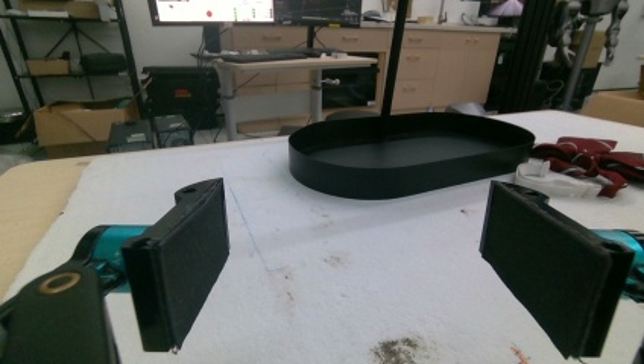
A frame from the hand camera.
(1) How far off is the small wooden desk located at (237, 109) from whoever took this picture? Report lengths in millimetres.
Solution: 1891 millimeters
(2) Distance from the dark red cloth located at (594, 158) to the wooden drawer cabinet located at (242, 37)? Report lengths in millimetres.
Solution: 2447 millimeters
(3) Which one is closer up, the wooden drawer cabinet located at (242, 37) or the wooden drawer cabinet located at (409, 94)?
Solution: The wooden drawer cabinet located at (242, 37)
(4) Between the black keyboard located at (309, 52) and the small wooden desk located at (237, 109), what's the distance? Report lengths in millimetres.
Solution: 517 millimeters
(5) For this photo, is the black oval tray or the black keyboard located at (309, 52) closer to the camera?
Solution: The black oval tray
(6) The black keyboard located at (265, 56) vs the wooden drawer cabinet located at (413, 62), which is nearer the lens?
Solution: The black keyboard
